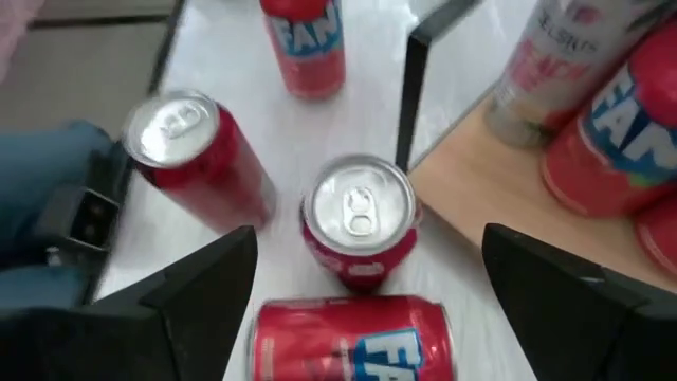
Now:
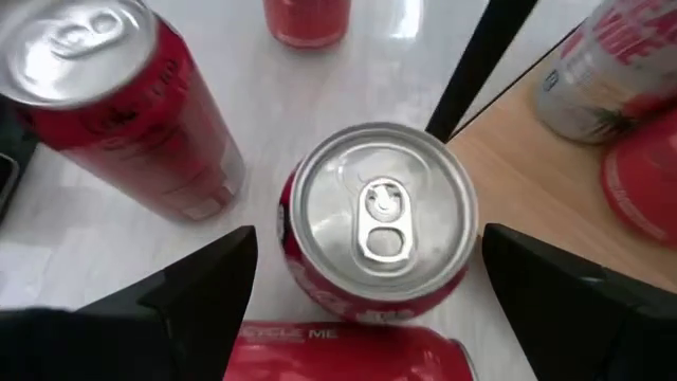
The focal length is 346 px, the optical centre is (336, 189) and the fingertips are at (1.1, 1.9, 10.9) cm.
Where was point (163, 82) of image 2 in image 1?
[223, 144]
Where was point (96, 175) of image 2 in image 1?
[184, 206]
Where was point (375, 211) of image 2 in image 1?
[353, 207]
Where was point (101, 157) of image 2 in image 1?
[189, 194]
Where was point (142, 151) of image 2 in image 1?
[212, 189]
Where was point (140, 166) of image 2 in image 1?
[211, 198]
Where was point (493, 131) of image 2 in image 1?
[458, 146]
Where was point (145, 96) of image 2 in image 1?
[214, 155]
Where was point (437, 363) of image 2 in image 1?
[423, 317]
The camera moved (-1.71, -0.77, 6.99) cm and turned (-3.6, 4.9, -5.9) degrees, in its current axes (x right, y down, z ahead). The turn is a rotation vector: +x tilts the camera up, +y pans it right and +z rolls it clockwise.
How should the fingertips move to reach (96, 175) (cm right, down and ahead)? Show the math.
Match in image 1: (184, 206)
Lens distortion: small
With the camera's turn undone = (184, 206) rotated by (3.6, -4.9, 5.9) degrees = (147, 167)
Parallax in x = 147 - 96 = 51 px
Pixels from centre = 147 - 336 = -189 px
Depth = (focal length * move right - pixels from centre * move ahead) / parallax = (346 * (-1.71) - (-189) * 6.99) / 51 = (-591.66 - (-1321.11)) / 51 = 729.45 / 51 = 14.3 cm
Right of the camera ≈ -10.1 cm
Down from the camera ≈ -0.6 cm
Offset = (right, down, depth) - fingertips = (-10.1, -0.6, 14.3) - (1.1, 1.9, 10.9) = (-11.2, -2.5, 3.4) cm
Between the fingers? no
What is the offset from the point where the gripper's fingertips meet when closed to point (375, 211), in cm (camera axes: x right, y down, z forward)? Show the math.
Match in image 1: (353, 207)
Lens distortion: small
With the camera's turn undone = (353, 207) rotated by (3.6, -4.9, 5.9) degrees = (323, 185)
Parallax in x = 323 - 375 = -52 px
Pixels from centre = 323 - 336 = -13 px
Depth = (focal length * move right - pixels from centre * move ahead) / parallax = (346 * (-1.71) - (-13) * 6.99) / (-52) = (-591.66 - (-90.87)) / (-52) = -500.79 / (-52) = 9.6 cm
Right of the camera = (x - centre x) * depth / focal length = (375 - 336) * 9.6 / 346 = 1.1 cm
Down from the camera = (y - centre y) * depth / focal length = (211 - 189) * 9.6 / 346 = 0.6 cm
Offset = (right, down, depth) - fingertips = (1.1, 0.6, 9.6) - (1.1, 1.9, 10.9) = (0.0, -1.3, -1.3) cm
Between the fingers? maybe
